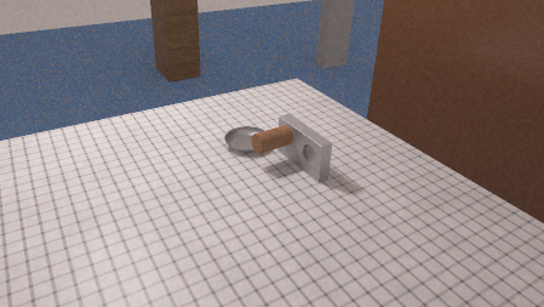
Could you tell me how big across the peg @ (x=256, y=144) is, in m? 0.033
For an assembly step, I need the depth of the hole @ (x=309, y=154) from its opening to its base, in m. 0.006
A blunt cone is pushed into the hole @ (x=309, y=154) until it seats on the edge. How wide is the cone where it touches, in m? 0.033
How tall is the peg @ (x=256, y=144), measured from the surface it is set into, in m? 0.060
